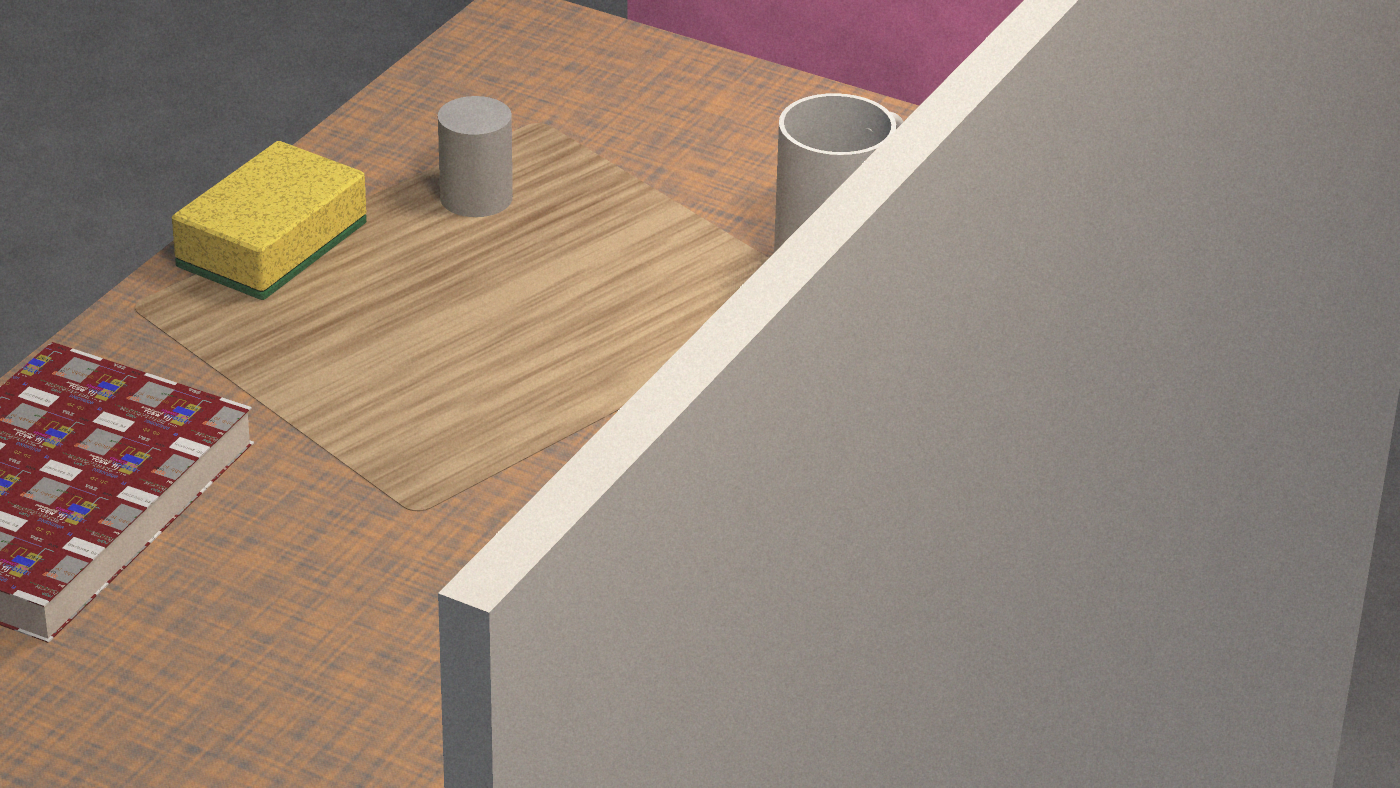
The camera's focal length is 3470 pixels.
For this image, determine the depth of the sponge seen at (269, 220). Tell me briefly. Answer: About 2.16 metres from the camera.
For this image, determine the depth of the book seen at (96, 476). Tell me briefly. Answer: About 1.96 metres from the camera.
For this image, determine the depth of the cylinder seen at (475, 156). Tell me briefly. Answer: About 2.21 metres from the camera.
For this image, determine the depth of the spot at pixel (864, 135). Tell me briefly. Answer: About 2.15 metres from the camera.
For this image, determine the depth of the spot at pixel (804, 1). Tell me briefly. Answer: About 2.63 metres from the camera.
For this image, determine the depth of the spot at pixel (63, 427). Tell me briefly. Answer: About 2.00 metres from the camera.
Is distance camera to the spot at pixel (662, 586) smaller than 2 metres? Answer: yes
